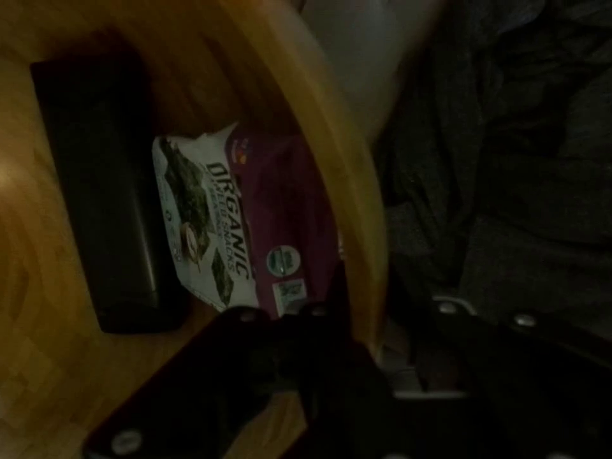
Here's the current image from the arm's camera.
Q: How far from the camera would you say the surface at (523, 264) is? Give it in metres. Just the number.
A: 0.826
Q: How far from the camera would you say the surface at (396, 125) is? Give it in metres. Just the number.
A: 0.780
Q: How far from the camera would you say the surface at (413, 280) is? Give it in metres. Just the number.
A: 0.140
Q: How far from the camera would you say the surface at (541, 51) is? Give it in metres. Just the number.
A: 0.741
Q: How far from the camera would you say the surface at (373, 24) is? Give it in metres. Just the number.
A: 0.672
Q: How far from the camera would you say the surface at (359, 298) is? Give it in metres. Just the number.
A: 0.126
